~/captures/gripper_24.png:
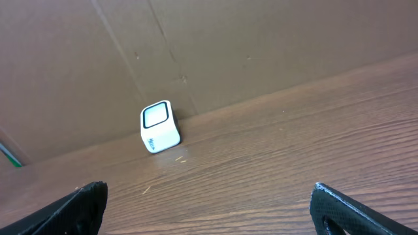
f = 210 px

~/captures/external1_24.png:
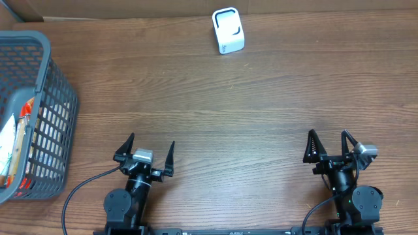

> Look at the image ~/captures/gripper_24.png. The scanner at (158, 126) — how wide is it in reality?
About 95 millimeters.
